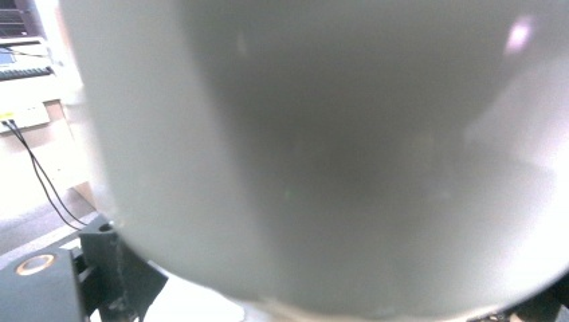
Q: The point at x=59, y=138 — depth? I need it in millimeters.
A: 1304
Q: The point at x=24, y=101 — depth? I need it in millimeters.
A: 1191
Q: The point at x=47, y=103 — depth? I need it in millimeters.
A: 1245
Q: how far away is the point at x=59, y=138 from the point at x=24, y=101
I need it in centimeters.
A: 19
